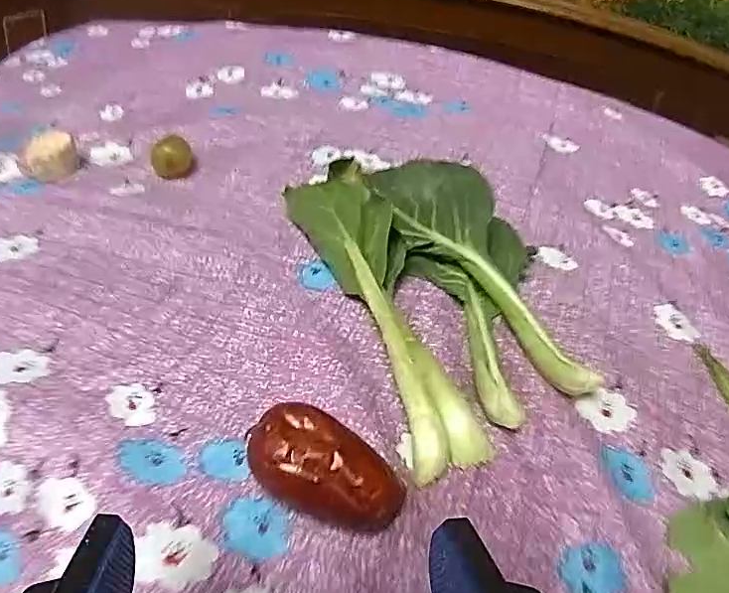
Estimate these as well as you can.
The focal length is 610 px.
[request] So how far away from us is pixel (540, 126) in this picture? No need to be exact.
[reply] roughly 0.43 meters
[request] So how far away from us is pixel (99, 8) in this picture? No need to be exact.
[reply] roughly 1.20 meters
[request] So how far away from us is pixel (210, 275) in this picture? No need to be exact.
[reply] roughly 0.26 meters
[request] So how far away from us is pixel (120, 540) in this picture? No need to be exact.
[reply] roughly 0.10 meters
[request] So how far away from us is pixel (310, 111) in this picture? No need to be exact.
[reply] roughly 0.41 meters
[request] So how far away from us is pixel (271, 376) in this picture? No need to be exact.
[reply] roughly 0.22 meters
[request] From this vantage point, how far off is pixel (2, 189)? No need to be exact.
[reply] roughly 0.31 meters
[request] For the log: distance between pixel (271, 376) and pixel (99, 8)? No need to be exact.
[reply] roughly 1.33 meters
